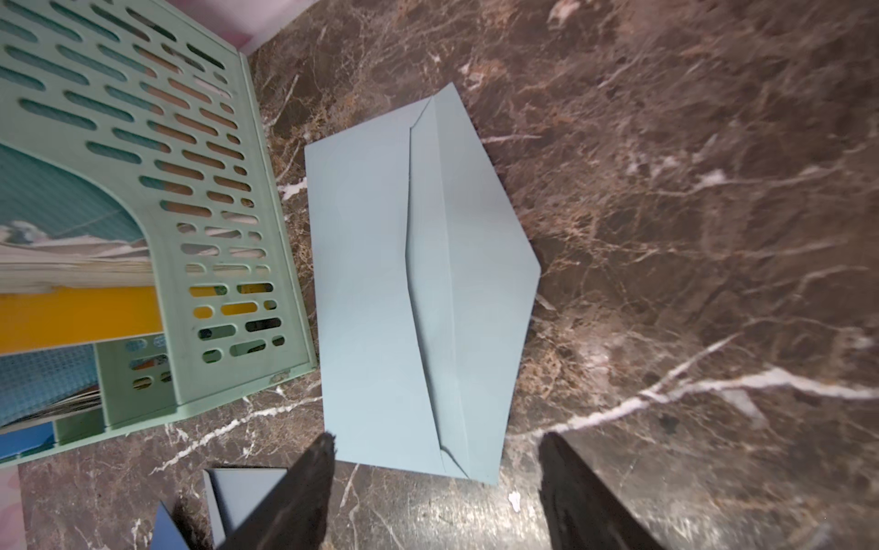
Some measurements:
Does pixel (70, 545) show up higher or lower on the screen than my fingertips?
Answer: Lower.
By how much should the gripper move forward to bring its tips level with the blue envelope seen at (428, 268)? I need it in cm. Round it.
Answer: 11 centimetres.
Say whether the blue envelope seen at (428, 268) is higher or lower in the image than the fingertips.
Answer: Higher.
